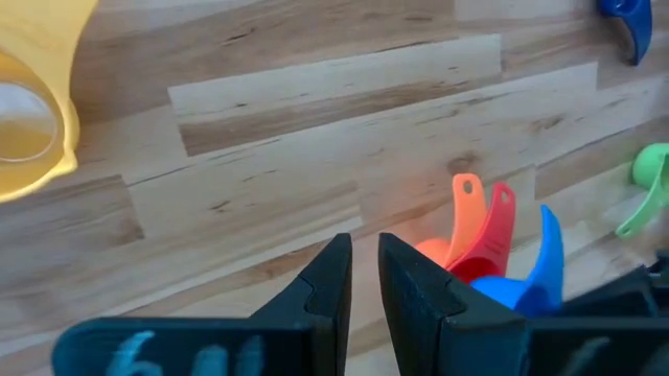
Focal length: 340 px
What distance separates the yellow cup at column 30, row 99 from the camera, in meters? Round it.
0.18
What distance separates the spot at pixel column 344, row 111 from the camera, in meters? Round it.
0.26
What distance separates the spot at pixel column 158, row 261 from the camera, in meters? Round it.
0.22
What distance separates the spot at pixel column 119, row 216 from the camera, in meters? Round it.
0.21
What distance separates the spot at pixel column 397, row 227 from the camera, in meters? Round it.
0.30
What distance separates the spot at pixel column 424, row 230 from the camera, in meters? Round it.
0.31
